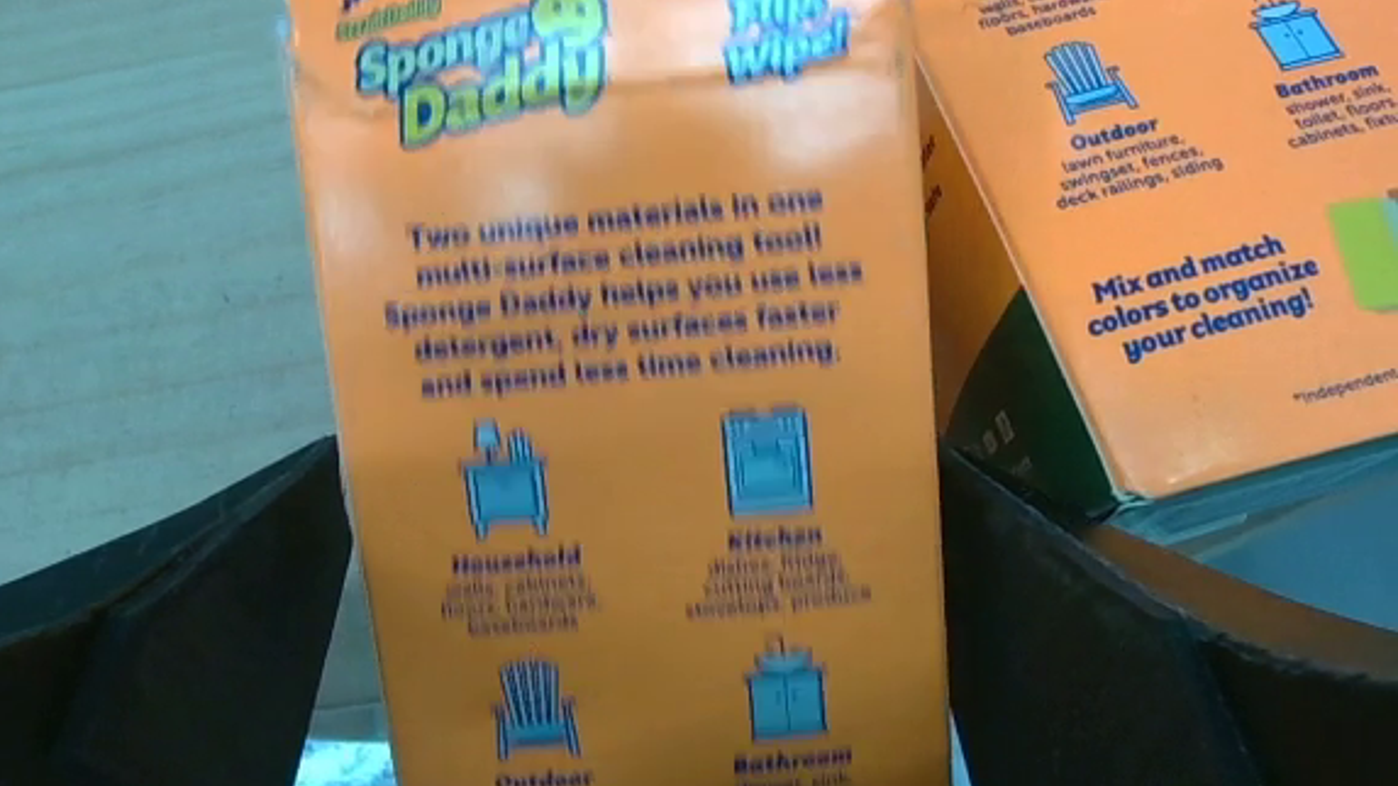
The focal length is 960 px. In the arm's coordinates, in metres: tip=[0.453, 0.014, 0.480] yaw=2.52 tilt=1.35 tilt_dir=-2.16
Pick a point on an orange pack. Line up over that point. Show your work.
Orange pack: pixel (603, 103)
Spot straight below the gripper: (627, 459)
Offset right in the image ≈ 0.005 m (measured in the arm's xy plane; from this camera angle, the point appears left of the landing spot)
Offset up in the image ≈ 0.016 m
Image right, in the arm's axes = (cos(yaw), sin(yaw)) = (cos(2.52), sin(2.52)) = (-0.813, 0.582)
Image up, in the arm's axes = (-sin(yaw), cos(yaw)) = (-0.582, -0.813)
Move = offset right × image right + offset up × image up = 0.005 × (-0.813, 0.582) + 0.016 × (-0.582, -0.813) = (-0.013, -0.010) m
Goal = tip + move = (0.453, 0.014) + (-0.013, -0.010) = (0.440, 0.004) m
Length of the move = √((-0.013)² + (-0.010)²) = 0.016 m
Lined up before moving (within 0.02 m)? 0.016 < 0.02, so yes
